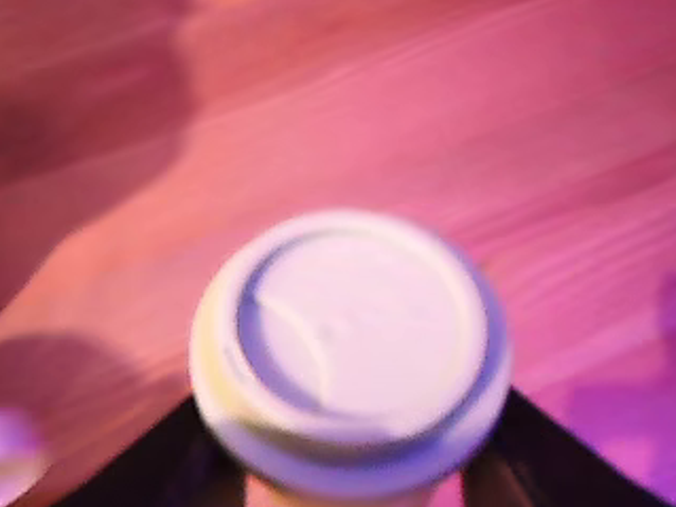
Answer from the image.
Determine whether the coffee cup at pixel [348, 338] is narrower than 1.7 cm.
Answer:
no
